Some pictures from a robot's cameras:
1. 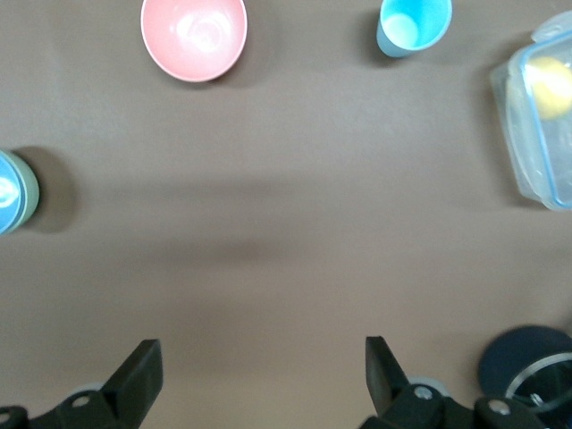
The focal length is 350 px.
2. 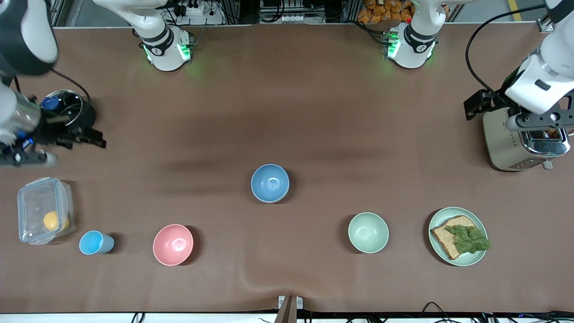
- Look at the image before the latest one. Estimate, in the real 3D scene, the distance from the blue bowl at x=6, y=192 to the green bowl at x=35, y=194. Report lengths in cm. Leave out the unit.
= 3.3
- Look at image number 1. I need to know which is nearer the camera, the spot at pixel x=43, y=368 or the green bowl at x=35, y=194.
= green bowl at x=35, y=194
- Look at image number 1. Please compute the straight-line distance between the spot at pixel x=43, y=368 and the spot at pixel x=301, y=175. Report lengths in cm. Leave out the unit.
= 56.0
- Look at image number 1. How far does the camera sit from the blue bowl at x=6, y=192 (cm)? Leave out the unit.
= 49.1
